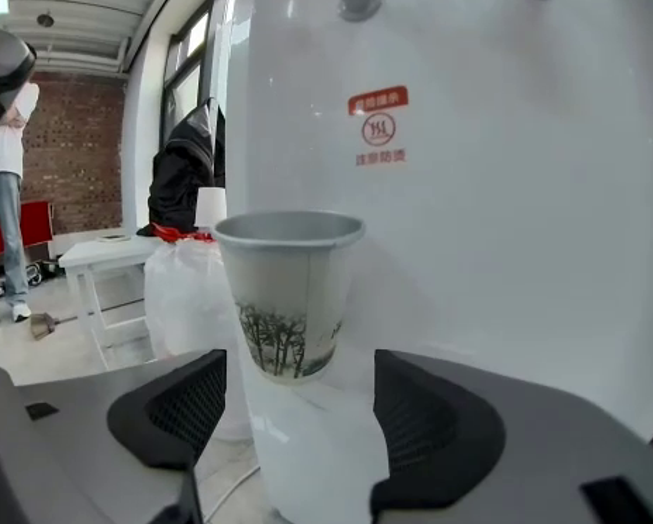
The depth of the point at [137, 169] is 1.44 m.
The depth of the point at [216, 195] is 0.36 m.
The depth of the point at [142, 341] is 0.67 m.
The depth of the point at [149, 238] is 0.56 m.
